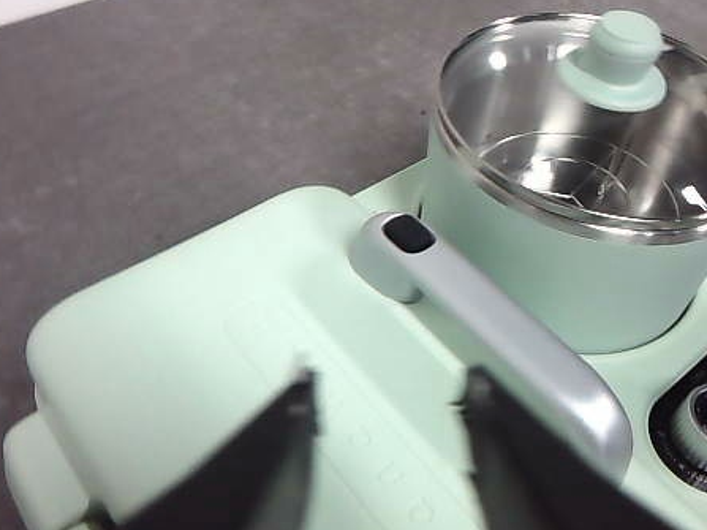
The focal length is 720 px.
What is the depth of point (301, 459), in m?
0.10
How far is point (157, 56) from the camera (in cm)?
58.7
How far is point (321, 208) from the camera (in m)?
0.36
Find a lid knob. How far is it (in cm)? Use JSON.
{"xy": [611, 71], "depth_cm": 31.3}
